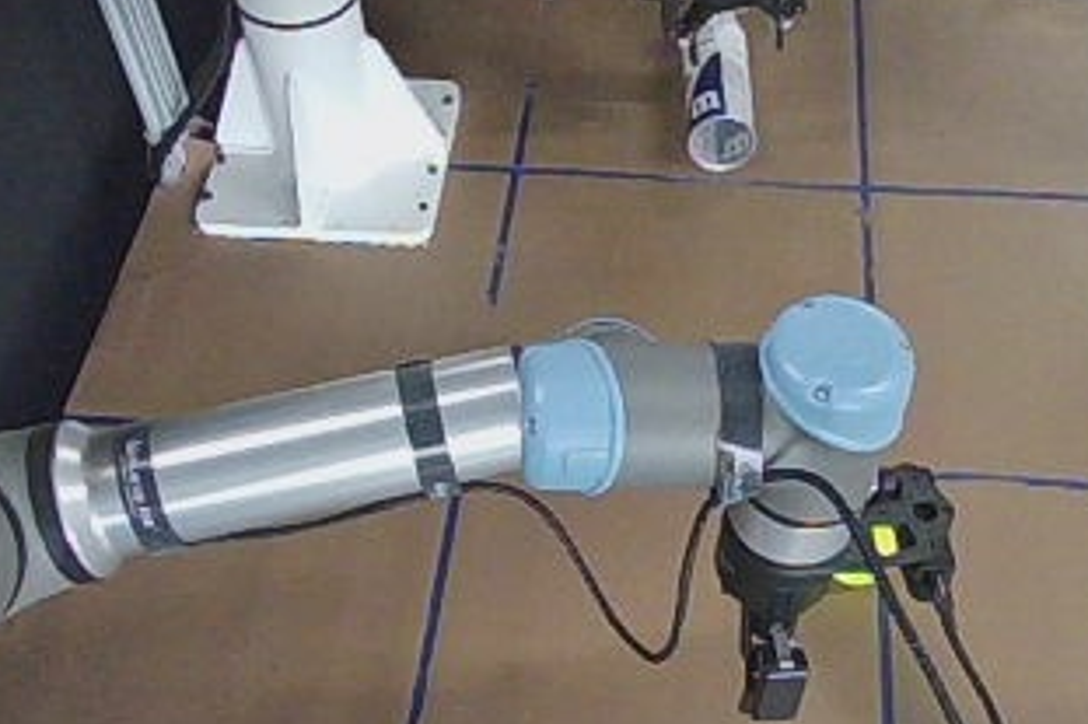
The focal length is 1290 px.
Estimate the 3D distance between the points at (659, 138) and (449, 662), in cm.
71.0
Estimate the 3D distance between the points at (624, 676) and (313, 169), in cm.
65.5
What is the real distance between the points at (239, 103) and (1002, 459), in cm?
90.5
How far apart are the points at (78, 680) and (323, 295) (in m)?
0.473
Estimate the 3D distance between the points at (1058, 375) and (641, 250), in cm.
45.5
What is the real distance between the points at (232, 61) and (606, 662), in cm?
77.7
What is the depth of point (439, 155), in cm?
146.5
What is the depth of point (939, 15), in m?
1.644
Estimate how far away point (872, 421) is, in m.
0.621
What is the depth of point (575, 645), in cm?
112.5
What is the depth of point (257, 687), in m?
1.105
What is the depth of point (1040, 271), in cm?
139.2
